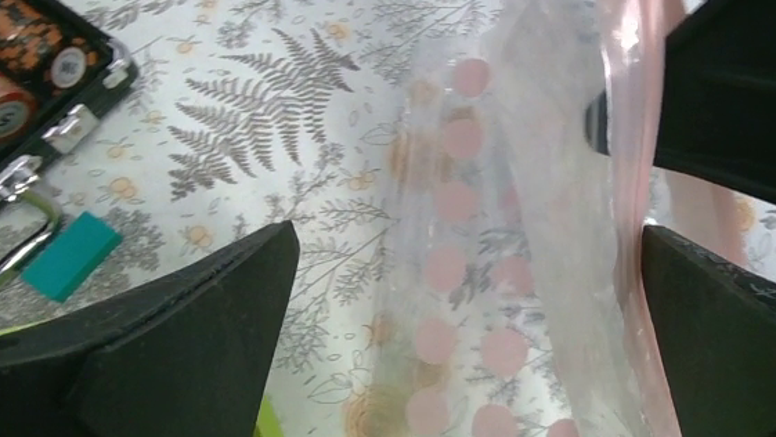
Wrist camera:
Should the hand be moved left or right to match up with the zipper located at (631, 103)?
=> right
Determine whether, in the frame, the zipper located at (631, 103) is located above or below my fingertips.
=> above
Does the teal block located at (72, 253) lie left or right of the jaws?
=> left
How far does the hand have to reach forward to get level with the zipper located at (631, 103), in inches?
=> 0.7 inches
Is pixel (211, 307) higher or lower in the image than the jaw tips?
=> lower
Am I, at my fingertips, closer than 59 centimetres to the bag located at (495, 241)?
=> yes
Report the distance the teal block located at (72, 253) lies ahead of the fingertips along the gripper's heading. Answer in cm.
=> 10.2 centimetres
